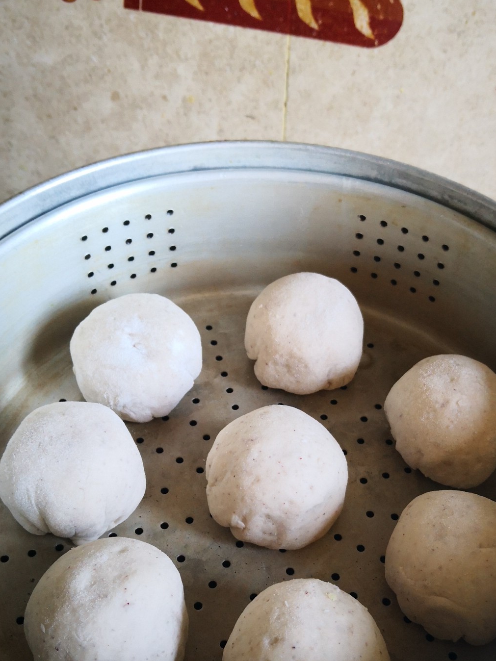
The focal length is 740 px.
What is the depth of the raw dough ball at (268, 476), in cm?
33.4
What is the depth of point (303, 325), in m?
0.385
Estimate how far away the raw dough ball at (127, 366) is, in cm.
37.0
